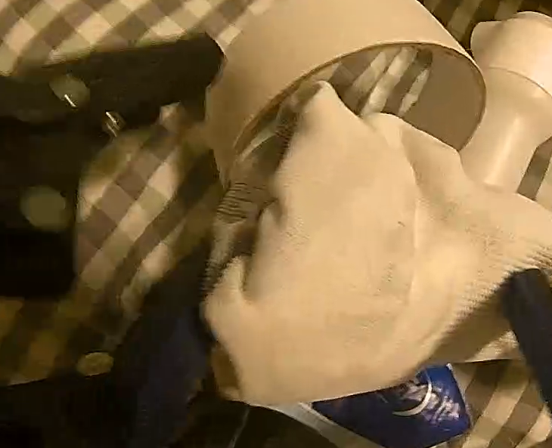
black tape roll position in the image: Not found.
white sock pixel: (369, 246)
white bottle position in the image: (520, 95)
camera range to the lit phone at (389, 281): Can't see any lit phone.
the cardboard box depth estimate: No cardboard box in this image.
